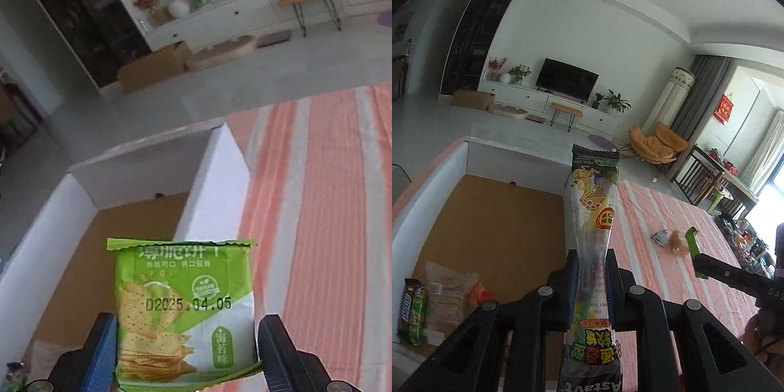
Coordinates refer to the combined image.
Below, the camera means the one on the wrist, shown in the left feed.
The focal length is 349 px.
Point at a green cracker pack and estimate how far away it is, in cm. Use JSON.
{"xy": [184, 309], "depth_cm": 11.9}
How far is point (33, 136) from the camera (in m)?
3.863
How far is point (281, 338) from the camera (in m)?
0.101
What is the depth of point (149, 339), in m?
0.113
